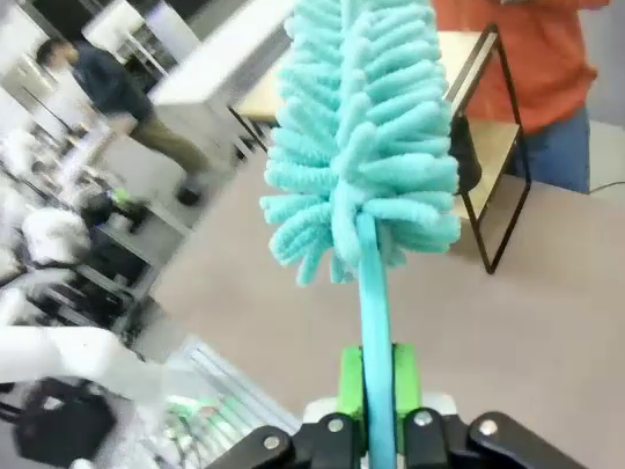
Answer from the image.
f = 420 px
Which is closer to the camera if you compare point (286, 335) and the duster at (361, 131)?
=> the duster at (361, 131)
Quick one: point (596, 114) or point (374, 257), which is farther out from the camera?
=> point (596, 114)
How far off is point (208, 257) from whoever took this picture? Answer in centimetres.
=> 106.3 centimeters
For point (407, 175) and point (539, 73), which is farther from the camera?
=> point (539, 73)
